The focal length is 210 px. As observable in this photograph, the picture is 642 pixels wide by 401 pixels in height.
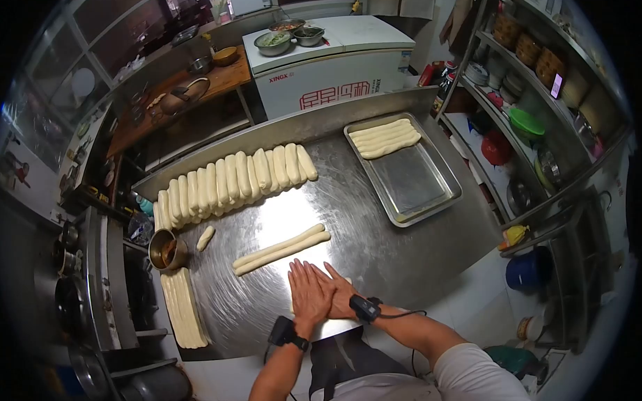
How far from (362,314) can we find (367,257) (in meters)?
0.184

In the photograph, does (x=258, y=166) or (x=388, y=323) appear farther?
(x=258, y=166)

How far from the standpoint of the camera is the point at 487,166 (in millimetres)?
1409

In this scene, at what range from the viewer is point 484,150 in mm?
1428

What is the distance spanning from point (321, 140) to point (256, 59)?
0.719 meters

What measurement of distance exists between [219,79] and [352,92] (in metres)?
0.884

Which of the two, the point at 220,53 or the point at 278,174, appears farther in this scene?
the point at 220,53

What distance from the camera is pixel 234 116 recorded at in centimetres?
136.2

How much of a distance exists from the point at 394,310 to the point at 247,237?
45.2 cm

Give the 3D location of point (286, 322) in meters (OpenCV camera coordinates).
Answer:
(-0.073, 0.263, 0.405)

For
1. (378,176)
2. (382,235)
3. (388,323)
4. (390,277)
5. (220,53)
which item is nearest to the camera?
(388,323)

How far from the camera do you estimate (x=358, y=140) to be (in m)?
0.712

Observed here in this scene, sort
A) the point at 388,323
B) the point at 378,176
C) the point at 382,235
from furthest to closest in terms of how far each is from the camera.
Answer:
the point at 378,176 → the point at 382,235 → the point at 388,323

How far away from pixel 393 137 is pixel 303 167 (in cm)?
34.3

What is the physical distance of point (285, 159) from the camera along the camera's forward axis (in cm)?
66.0

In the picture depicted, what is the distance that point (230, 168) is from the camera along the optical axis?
609 mm

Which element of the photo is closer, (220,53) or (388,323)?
(388,323)

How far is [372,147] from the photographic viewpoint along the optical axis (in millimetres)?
699

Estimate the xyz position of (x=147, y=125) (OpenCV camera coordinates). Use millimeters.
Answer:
(-1106, -487, 971)

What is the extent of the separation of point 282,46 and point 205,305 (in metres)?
1.251

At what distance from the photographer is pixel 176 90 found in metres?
1.012

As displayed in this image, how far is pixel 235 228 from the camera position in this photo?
0.620 metres

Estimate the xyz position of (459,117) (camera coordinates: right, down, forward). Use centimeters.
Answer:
(127.6, -76.8, 156.4)
